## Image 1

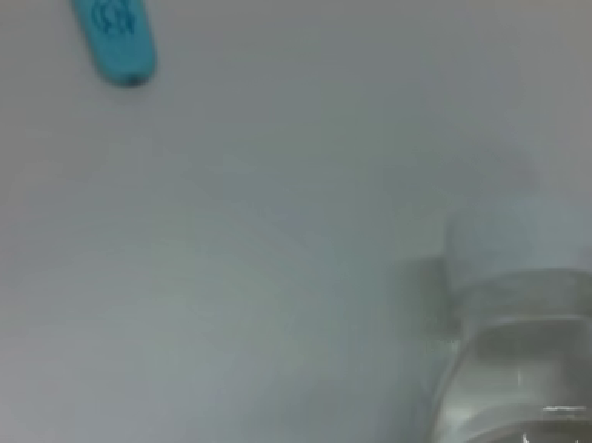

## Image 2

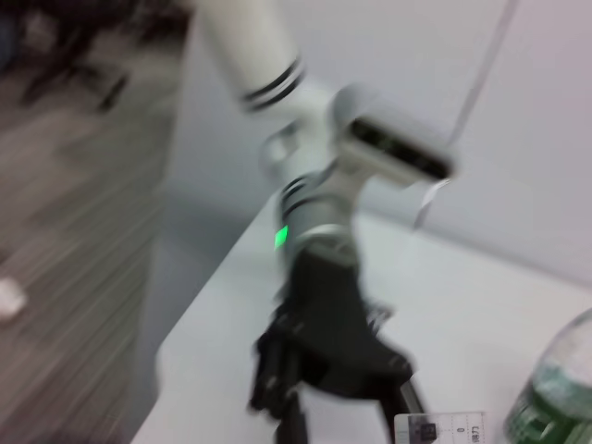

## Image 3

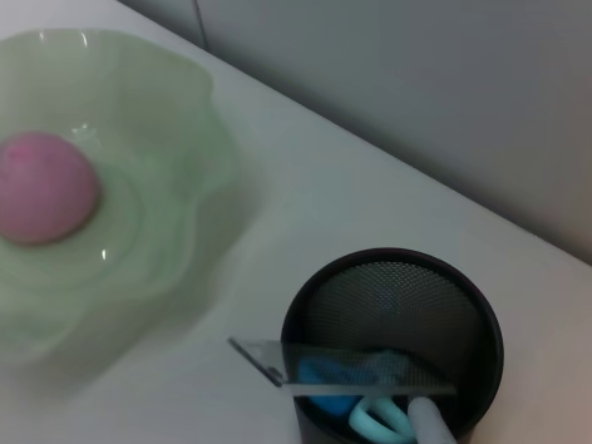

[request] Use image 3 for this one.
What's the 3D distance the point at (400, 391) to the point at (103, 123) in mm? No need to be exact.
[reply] 280
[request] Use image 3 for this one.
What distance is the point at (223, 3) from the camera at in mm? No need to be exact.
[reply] 495
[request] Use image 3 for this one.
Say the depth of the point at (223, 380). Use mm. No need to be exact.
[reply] 392
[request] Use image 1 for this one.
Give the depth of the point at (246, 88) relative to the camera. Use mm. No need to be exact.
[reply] 234
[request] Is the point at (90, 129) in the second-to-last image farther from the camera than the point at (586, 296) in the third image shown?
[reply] yes
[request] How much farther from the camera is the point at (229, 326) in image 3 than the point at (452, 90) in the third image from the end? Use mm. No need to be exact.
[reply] 168
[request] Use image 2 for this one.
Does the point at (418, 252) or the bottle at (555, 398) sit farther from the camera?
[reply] point at (418, 252)
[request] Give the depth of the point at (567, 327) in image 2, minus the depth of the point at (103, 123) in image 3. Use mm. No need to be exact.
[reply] -63
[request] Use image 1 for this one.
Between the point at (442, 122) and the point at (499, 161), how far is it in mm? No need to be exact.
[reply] 17
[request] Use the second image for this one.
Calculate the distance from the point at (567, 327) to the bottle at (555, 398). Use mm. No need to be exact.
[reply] 52
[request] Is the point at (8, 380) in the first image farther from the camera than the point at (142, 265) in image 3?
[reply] no
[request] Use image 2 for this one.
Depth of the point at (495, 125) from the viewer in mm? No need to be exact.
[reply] 741
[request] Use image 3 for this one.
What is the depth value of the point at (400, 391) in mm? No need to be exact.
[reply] 288
